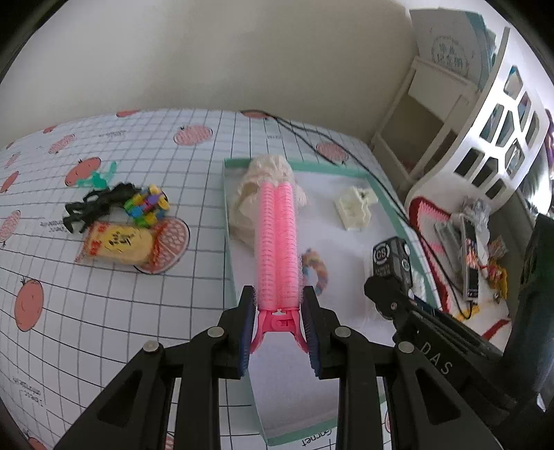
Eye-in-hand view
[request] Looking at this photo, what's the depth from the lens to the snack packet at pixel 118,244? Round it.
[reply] approx. 0.15 m
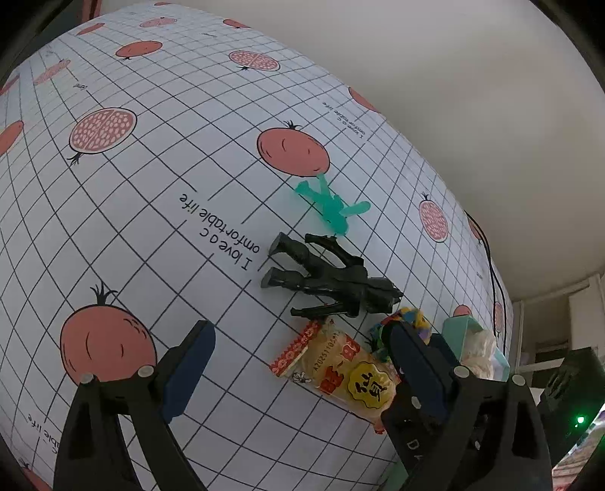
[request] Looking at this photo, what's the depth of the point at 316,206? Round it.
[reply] approx. 0.18 m
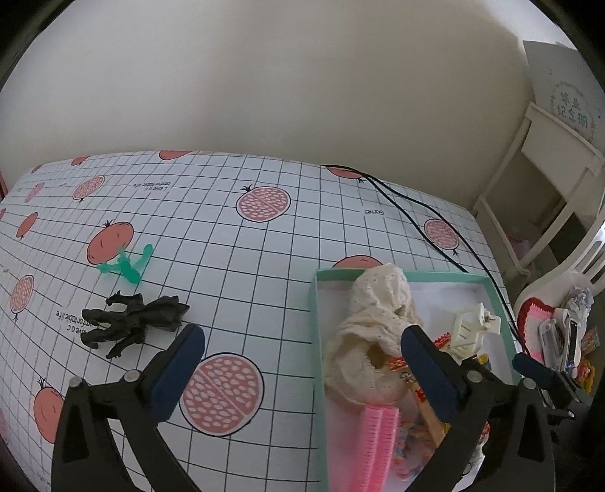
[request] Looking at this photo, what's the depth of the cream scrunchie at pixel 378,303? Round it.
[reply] approx. 0.17 m
